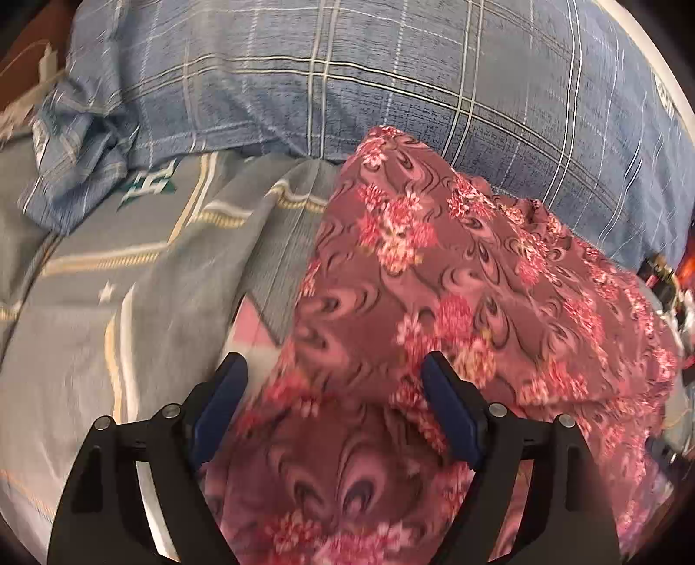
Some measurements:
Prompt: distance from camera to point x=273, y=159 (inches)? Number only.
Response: 9.4

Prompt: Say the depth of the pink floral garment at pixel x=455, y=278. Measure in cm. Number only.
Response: 12.8

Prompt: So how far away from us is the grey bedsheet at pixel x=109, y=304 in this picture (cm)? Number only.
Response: 11.8

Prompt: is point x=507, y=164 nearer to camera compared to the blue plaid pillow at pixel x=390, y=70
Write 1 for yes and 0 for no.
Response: 0

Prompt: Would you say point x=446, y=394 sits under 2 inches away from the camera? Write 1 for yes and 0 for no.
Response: 0

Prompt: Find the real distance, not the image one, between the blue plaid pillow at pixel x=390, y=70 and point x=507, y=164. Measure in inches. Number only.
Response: 6.3

